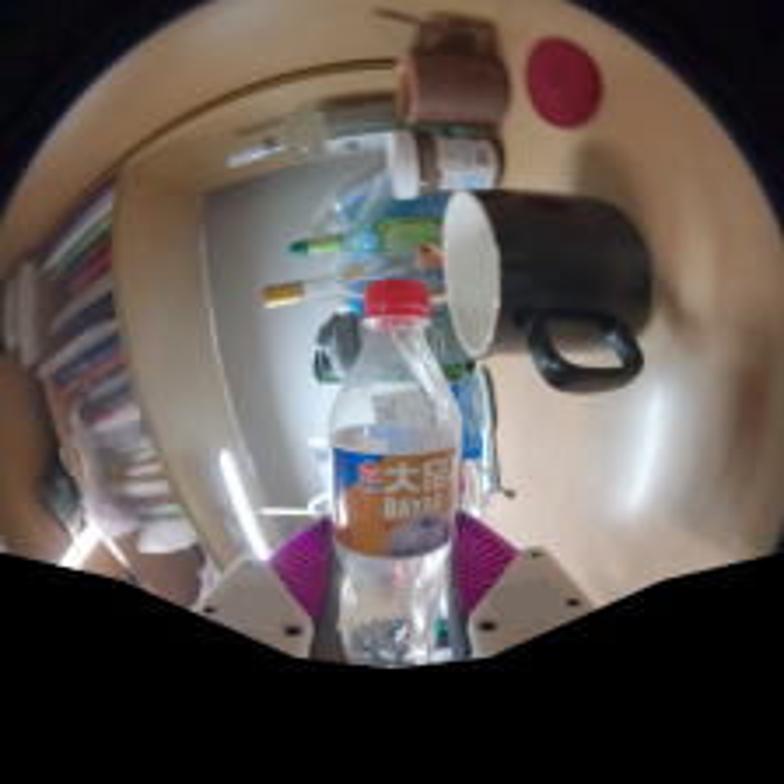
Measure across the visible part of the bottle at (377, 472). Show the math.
Actual size ≈ 4.4 cm
Endpoints: (334, 472), (456, 472)
Size in pixels = 456 − 334 = 122 px
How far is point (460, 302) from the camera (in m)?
0.175
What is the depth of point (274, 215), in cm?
58.6
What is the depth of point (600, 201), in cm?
11.8
